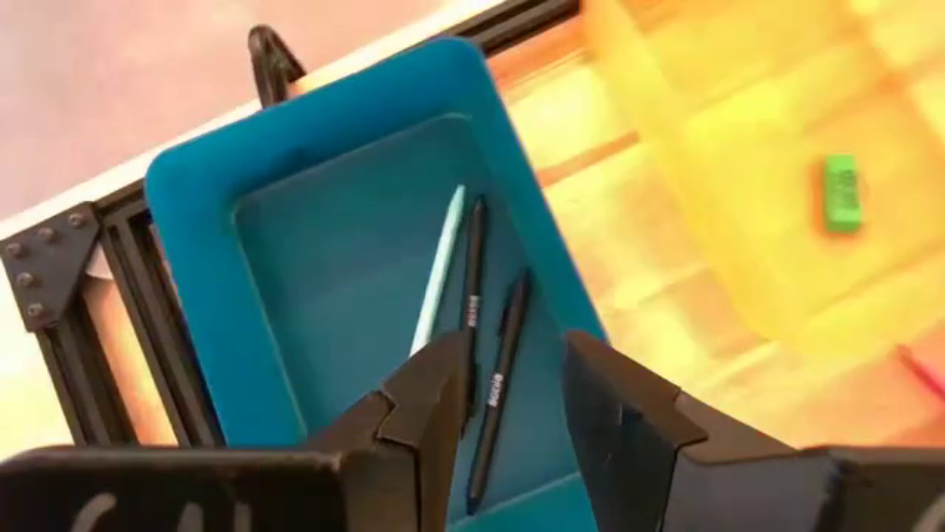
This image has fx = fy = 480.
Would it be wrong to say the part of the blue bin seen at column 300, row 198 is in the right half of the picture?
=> yes
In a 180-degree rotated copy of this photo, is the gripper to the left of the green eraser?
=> no
